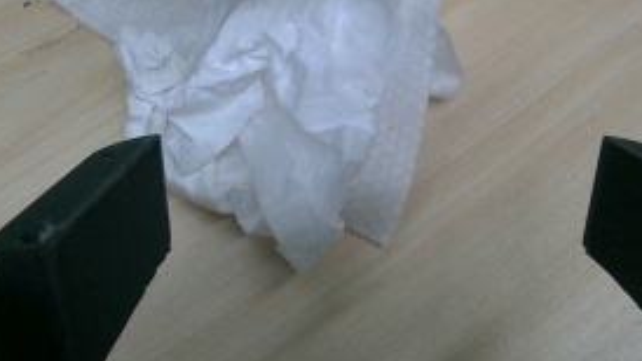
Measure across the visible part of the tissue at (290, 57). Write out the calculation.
Physical span ~ 10.7 cm
Edges: (120, 57), (455, 57)
Apparent span = 455 - 120 = 335 px
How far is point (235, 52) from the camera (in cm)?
13.5
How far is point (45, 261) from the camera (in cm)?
6.1
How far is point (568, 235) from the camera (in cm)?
14.0
